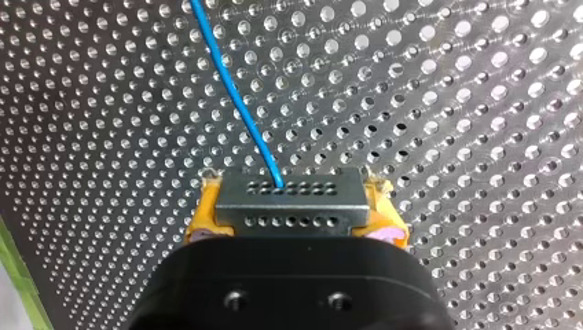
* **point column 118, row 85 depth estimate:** 34.4 centimeters
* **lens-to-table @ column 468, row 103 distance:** 26.2 centimeters
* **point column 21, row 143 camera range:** 41.6 centimeters
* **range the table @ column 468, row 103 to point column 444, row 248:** 11.2 centimeters
